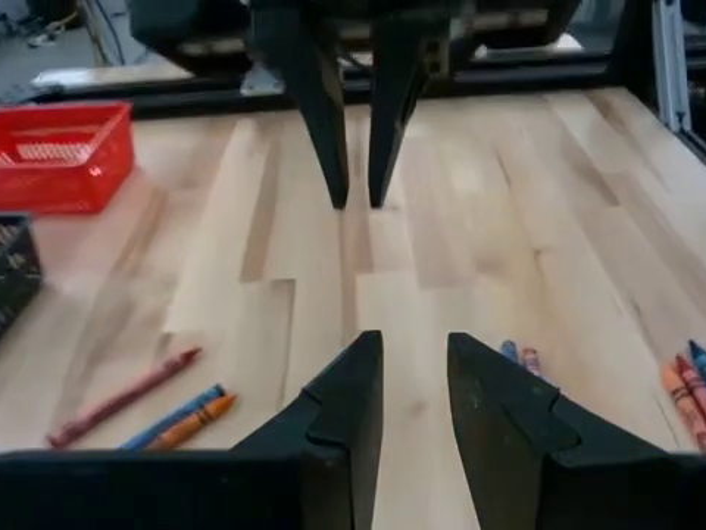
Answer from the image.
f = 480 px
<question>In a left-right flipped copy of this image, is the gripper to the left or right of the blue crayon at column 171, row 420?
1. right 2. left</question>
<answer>2</answer>
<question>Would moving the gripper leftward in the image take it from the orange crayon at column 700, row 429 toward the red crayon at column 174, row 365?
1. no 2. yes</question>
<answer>2</answer>
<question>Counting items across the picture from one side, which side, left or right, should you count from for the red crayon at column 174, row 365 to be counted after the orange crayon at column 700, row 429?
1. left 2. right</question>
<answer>2</answer>
